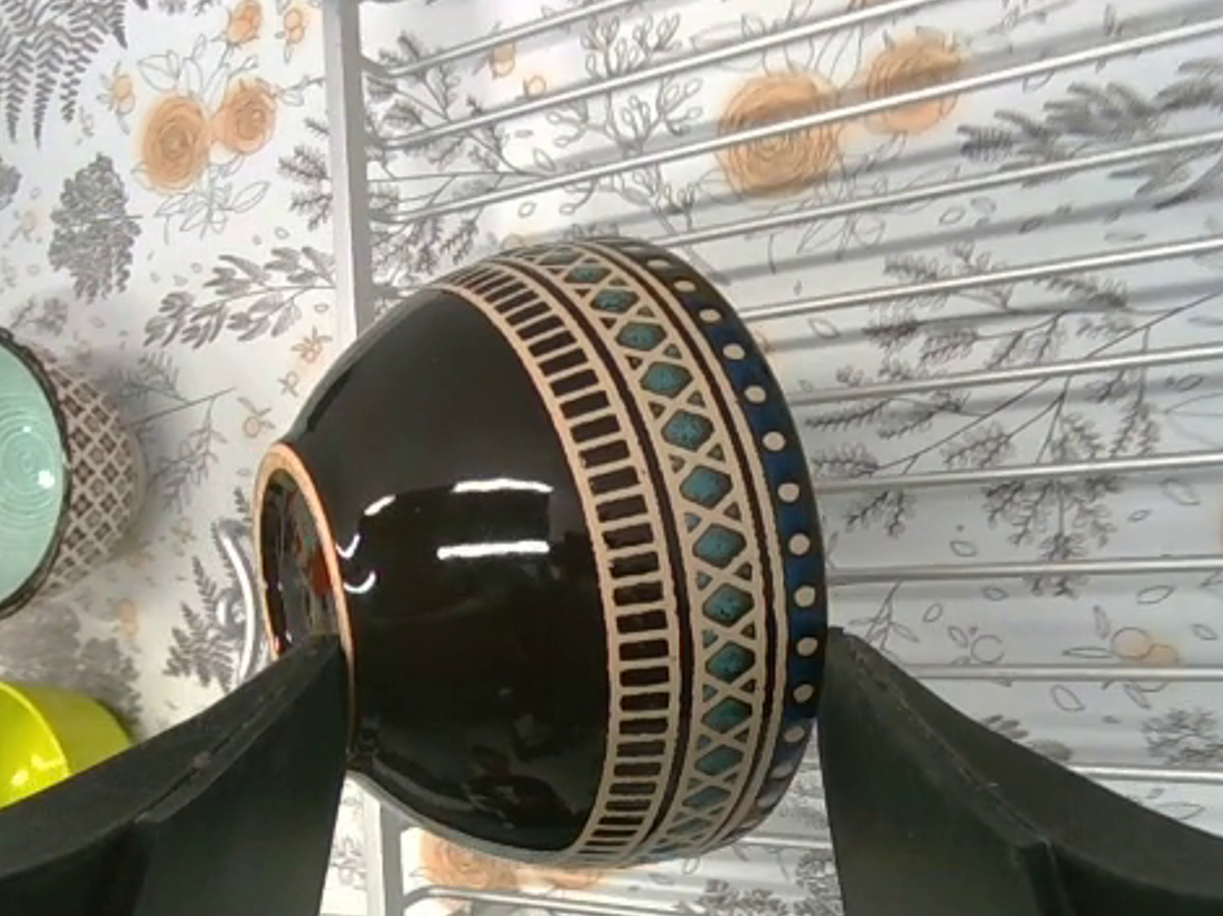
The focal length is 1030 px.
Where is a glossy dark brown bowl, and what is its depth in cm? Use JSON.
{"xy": [545, 581], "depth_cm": 13.3}
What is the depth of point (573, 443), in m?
0.135
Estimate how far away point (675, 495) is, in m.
0.134
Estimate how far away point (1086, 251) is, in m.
0.274
